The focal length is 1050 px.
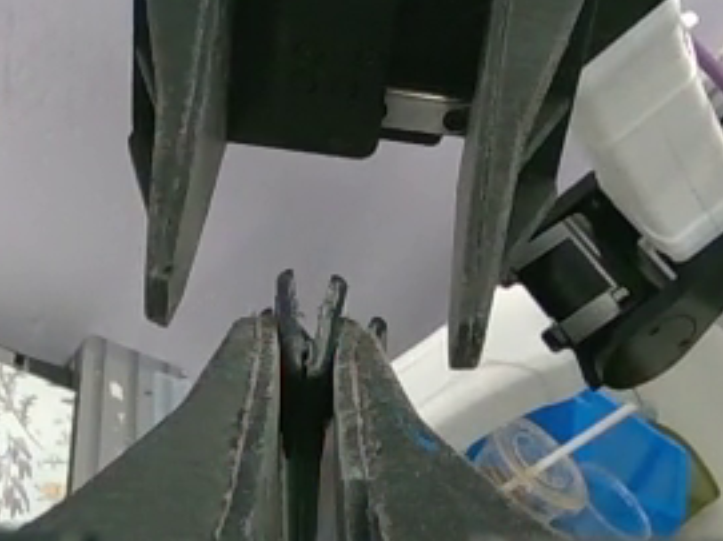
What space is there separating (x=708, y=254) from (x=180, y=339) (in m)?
0.476

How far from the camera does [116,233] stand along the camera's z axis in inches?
30.80

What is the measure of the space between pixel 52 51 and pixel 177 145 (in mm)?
537

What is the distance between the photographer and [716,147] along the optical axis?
0.474 meters

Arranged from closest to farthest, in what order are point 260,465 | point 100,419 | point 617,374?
point 260,465 → point 617,374 → point 100,419

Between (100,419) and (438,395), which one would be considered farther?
(100,419)

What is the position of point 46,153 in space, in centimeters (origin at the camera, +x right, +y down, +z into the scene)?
(-22.3, -8.3, 73.0)

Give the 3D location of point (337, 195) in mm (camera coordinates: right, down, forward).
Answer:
(-19, -58, 803)

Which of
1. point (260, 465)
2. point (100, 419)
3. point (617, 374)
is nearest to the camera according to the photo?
point (260, 465)

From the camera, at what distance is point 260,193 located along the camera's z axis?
0.790m

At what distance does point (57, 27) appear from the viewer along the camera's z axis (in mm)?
678

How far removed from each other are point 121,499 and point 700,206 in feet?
1.473

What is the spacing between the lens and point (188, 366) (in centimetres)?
88.2

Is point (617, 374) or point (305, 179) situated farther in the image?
point (305, 179)

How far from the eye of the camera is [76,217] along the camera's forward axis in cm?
76.6

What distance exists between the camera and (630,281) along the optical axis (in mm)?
532

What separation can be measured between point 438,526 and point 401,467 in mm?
14

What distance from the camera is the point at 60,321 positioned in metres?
0.819

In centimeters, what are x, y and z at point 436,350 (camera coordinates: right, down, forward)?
(4.0, 4.2, 56.7)

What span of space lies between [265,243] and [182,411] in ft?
2.340

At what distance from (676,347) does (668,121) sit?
0.147m

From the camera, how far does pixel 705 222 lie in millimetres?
502

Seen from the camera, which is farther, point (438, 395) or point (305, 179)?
point (305, 179)
